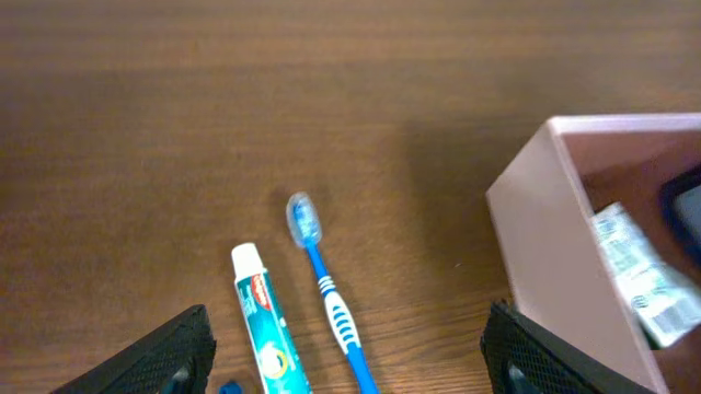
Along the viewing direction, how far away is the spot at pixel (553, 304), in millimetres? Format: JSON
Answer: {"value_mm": 206}
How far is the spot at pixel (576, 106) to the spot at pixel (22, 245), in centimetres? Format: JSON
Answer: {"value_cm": 47.3}
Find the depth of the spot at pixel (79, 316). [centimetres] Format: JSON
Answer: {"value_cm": 22.9}
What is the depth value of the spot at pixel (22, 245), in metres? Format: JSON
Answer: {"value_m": 0.249}
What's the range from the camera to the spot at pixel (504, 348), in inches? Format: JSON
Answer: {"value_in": 3.3}
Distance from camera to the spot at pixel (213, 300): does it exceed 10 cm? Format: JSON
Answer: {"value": true}
